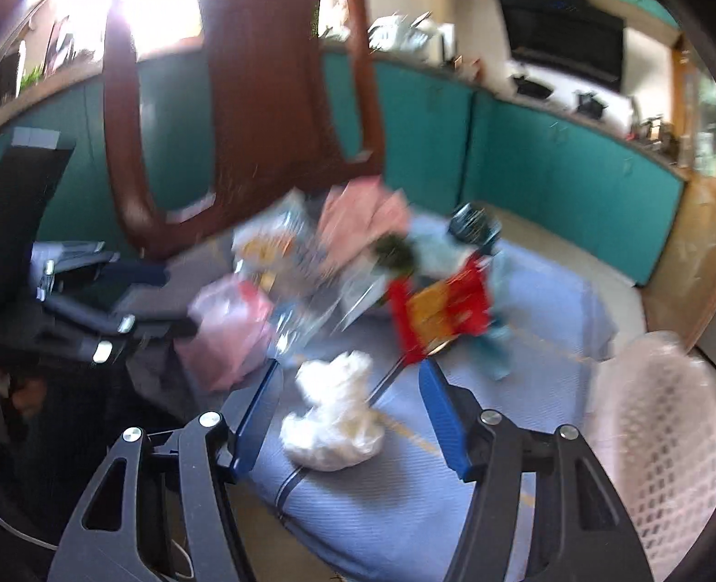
I'd like the distance from the camera to the surface at 193,156. Report lengths in inches.
15.9 in
the surface at 516,216 or the surface at 566,144 nearer to camera
the surface at 566,144
Which is the far one, the surface at 458,99 or the surface at 144,260?
the surface at 458,99
How far into the scene is the surface at 546,153, counting from the camera (inches)?
48.6 in
